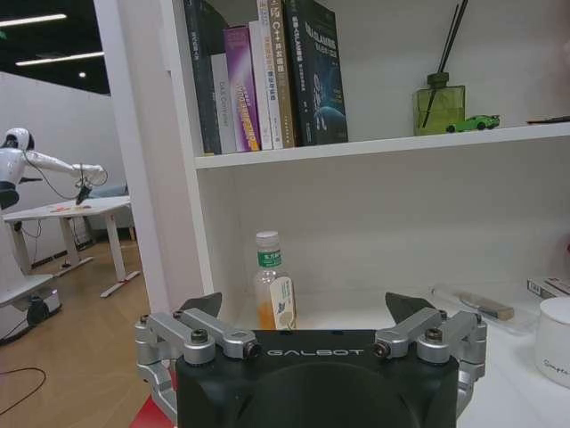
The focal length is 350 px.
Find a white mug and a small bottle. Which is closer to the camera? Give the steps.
White mug: pixel (553, 334), depth ~ 46.7 cm
Small bottle: pixel (272, 281), depth ~ 60.8 cm
Depths: 46.7 < 60.8
Closer to the camera: white mug
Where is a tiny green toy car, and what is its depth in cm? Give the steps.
Location: (477, 122)
Edge pixels: (448, 125), (499, 121)
Span in pixels = sqrt((499 - 448)**2 + (125 - 121)**2) = 51 px
Actual span ~ 8.0 cm
Distance from the camera = focal length * actual span / span in pixels = 350 * 8.0 / 51 = 54.9 cm
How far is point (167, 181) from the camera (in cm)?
82.6
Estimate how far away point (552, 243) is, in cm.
76.6
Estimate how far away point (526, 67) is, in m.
0.697
